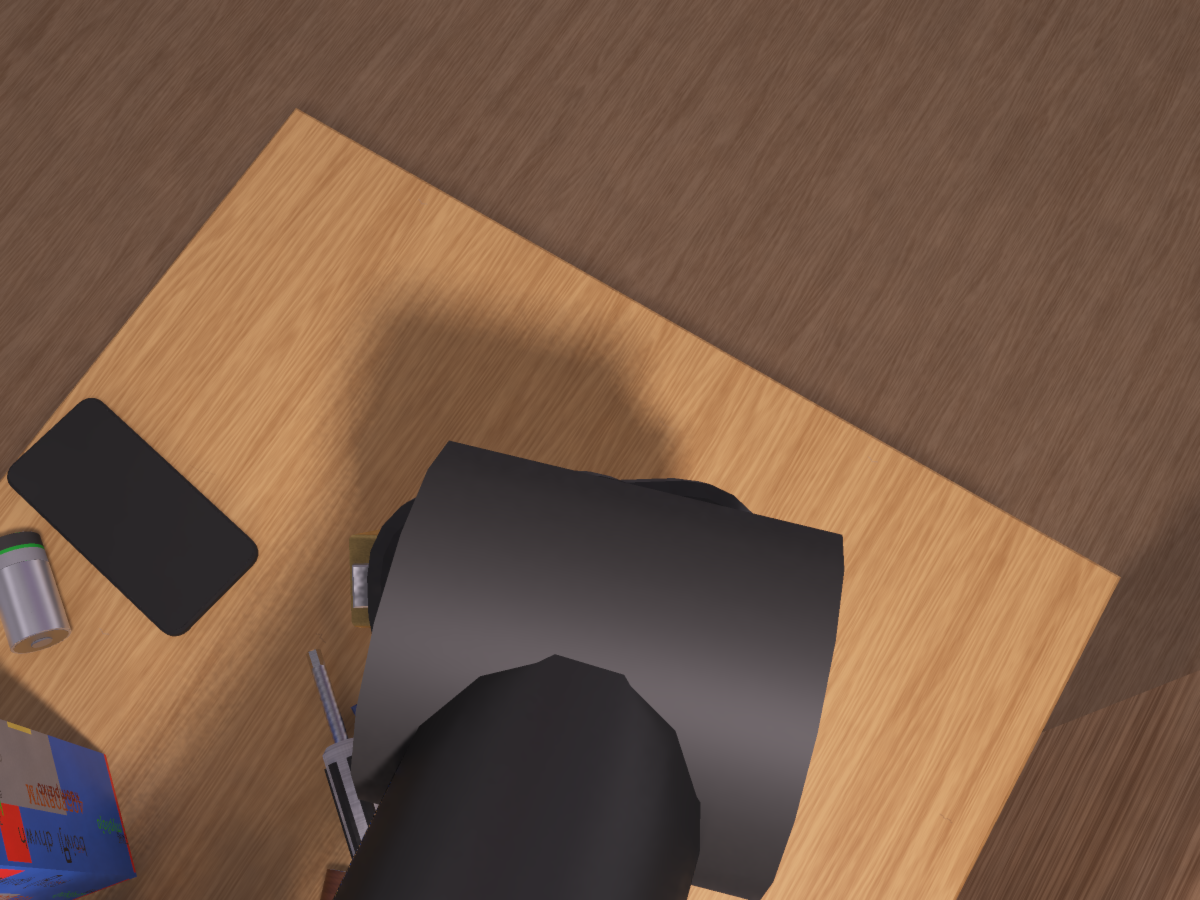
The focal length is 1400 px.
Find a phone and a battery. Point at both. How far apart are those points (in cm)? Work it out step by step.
Phone: at (133, 516), depth ≈ 81.3 cm
Battery: at (29, 595), depth ≈ 77.4 cm
Offset across the image ≈ 6.1 cm
Depth offset = 81.3 − 77.4 = 3.9 cm
Straight-line distance = √(offset across the image² + depth offset²) = √(6.1² + 3.9²) = 7.2 cm
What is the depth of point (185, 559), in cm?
80.5
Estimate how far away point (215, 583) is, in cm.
80.1
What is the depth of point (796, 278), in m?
1.920
